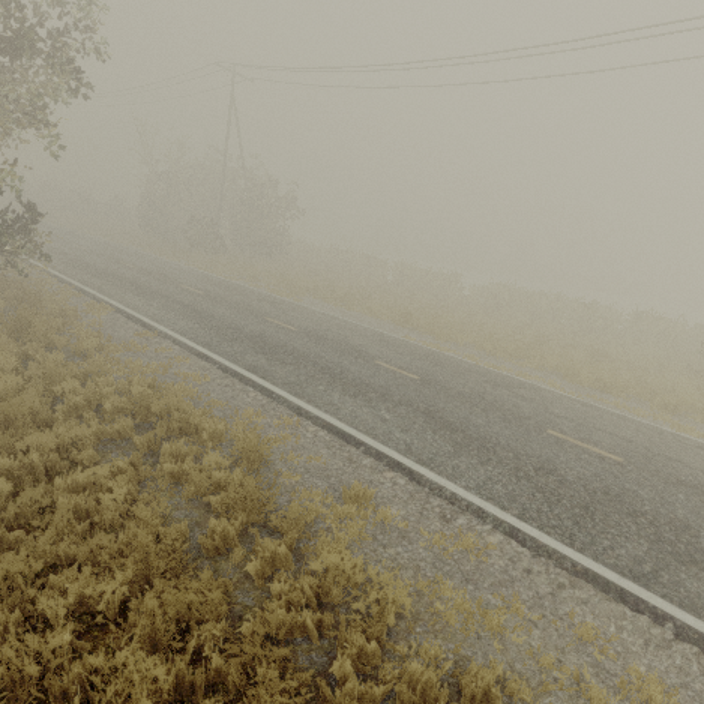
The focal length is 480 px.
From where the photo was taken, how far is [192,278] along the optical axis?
887 inches

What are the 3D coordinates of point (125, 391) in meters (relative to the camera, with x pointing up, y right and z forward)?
(-0.79, -4.45, 9.52)

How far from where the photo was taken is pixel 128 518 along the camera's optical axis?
5562 millimetres

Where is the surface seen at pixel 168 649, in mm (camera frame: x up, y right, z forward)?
(-2671, -1643, 4104)

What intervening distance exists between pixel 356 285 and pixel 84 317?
16.7 metres

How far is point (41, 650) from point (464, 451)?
21.7ft

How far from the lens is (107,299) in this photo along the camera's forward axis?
1649 centimetres

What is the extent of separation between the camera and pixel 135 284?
1923 centimetres

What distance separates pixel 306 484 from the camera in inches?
280

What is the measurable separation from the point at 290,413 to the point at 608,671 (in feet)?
21.9

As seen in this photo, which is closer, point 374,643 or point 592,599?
point 374,643

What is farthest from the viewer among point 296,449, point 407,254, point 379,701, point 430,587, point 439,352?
point 407,254

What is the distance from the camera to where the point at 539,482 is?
765cm

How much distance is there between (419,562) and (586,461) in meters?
4.58

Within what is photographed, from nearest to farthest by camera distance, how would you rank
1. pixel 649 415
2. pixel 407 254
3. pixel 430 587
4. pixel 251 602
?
pixel 251 602, pixel 430 587, pixel 649 415, pixel 407 254

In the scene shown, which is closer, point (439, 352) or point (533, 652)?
point (533, 652)

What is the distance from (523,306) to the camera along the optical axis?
27611mm

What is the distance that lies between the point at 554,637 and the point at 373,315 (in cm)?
1692

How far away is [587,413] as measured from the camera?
11.5 meters
